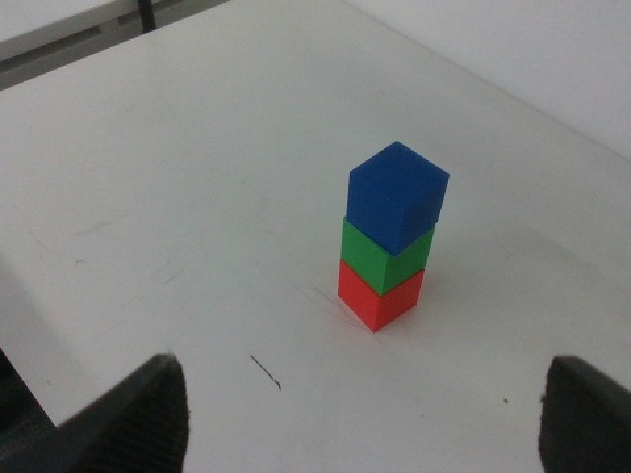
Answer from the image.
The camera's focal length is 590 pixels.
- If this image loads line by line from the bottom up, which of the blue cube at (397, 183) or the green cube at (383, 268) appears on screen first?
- The green cube
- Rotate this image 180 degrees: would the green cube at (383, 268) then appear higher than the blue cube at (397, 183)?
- Yes
